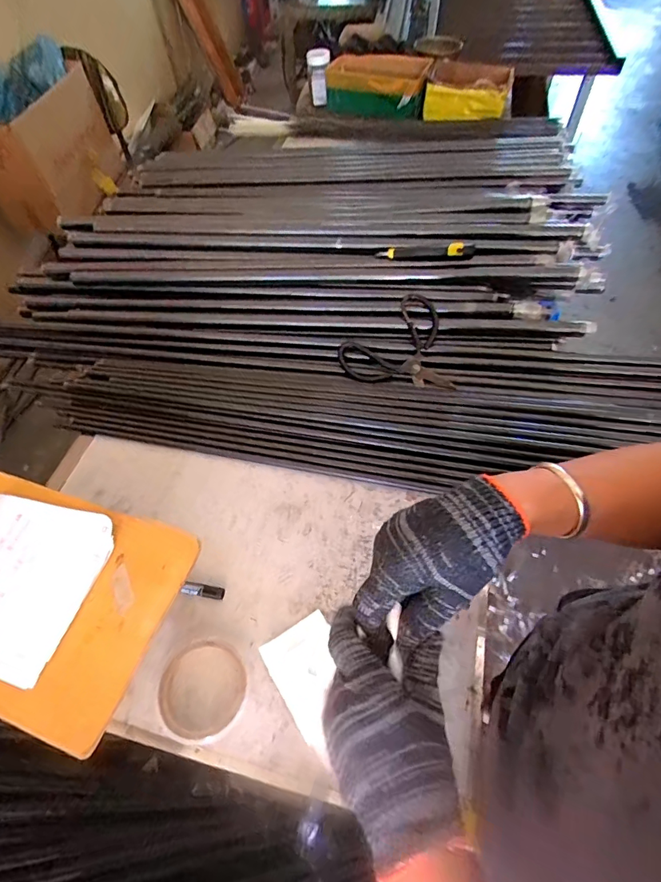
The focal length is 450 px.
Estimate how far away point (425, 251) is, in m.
0.715
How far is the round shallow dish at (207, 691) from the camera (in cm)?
46.7
